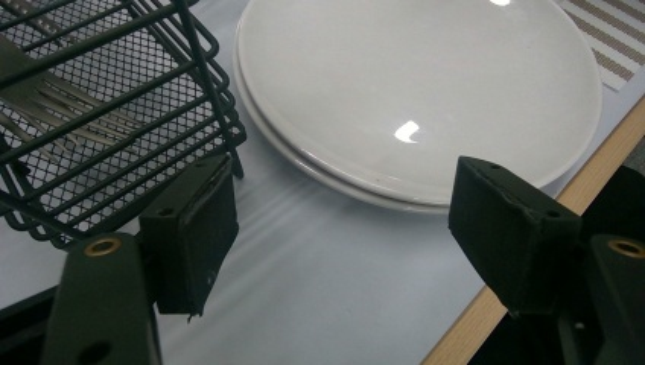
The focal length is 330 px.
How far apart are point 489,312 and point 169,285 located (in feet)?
0.449

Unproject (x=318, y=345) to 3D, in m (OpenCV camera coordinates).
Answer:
(-0.002, 0.069, 0.138)

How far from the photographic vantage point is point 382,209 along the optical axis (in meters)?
0.166

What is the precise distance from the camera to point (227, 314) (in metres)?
0.141

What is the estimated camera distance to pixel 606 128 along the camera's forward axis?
0.203 meters

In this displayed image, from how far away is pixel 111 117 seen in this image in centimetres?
15.8

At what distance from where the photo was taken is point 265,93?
17.2 cm

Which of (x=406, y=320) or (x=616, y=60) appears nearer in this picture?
(x=406, y=320)

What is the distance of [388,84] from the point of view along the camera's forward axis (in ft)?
0.647

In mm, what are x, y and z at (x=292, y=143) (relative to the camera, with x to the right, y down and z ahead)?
(-14, -18, 151)

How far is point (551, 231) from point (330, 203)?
106 mm

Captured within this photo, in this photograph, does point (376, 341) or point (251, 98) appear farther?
point (251, 98)

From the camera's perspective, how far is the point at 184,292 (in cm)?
7.3

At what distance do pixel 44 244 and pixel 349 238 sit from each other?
0.140 m

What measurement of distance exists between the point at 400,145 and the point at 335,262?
0.237 feet

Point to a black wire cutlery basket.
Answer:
[98,114]

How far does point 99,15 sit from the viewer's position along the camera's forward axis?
16.5cm

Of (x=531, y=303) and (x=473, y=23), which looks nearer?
(x=531, y=303)
